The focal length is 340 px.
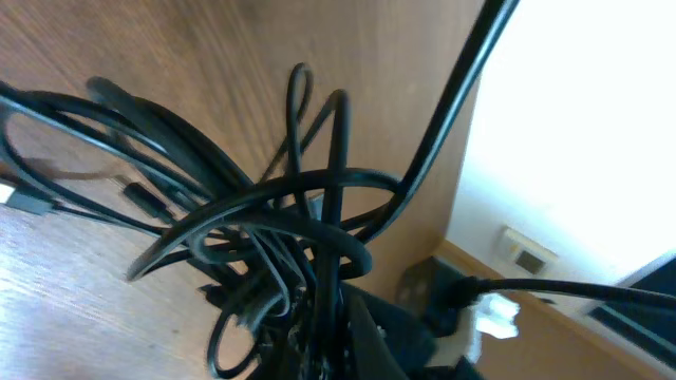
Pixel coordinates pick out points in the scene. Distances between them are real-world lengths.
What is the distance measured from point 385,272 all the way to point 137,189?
62.1cm

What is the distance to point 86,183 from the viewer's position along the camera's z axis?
0.667 feet

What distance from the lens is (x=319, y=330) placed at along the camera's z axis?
0.073 metres

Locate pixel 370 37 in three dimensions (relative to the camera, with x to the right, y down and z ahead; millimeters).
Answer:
(30, -144, 322)

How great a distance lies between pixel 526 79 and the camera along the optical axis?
1.730ft

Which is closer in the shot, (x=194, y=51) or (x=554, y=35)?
(x=194, y=51)

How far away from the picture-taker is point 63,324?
0.796 feet

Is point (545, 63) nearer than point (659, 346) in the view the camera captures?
Yes

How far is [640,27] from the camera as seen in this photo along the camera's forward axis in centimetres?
38.8

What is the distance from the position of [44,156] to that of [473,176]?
0.748 meters

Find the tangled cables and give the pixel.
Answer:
(316,192)

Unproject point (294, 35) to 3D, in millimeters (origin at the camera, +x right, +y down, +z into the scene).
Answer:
(-34, -117, 258)

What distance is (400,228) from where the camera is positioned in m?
0.684

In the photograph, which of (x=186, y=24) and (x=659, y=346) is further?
(x=659, y=346)

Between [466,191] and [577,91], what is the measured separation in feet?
1.218

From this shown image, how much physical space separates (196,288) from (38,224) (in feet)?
0.508

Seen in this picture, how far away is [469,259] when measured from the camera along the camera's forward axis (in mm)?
999

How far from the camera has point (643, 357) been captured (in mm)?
798
